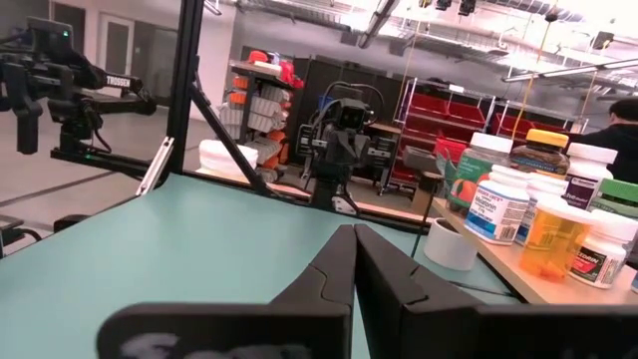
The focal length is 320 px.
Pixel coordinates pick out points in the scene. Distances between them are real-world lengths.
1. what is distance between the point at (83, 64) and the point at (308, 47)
465.5 cm
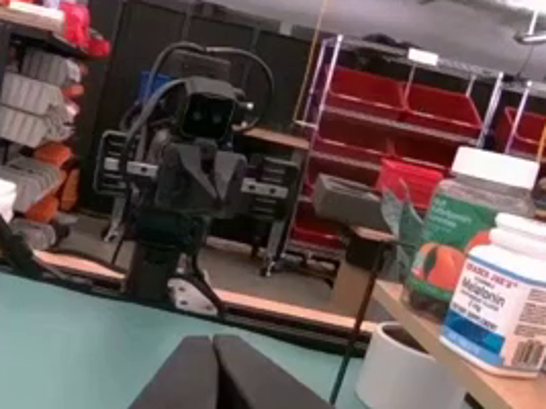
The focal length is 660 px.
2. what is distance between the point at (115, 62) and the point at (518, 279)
426.7 cm
